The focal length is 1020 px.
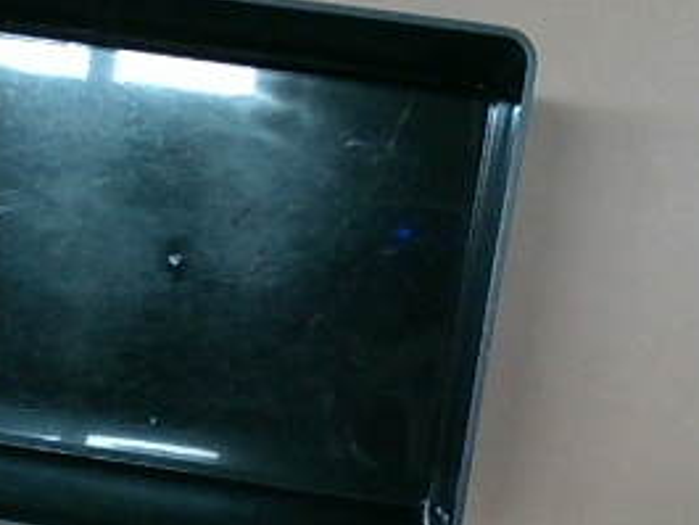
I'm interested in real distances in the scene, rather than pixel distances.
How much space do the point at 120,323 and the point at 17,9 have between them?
0.571 feet

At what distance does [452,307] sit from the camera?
572 millimetres

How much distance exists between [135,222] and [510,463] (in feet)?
0.84

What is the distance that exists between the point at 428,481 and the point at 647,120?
0.23 m

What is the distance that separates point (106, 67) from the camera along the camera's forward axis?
23.02 inches

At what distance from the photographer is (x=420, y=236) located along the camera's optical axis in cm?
57.3

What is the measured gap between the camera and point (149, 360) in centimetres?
58.9

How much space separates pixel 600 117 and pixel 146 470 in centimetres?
32.4

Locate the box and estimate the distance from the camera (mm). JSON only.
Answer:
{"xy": [172, 294], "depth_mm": 588}

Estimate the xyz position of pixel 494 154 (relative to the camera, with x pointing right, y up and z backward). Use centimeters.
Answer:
(7.8, 5.6, -55.9)

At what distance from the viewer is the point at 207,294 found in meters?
0.59

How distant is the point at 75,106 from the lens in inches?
23.13

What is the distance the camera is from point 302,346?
0.58 m

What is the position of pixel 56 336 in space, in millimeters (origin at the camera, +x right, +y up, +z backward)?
(-169, -43, -592)

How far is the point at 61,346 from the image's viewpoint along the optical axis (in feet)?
1.94
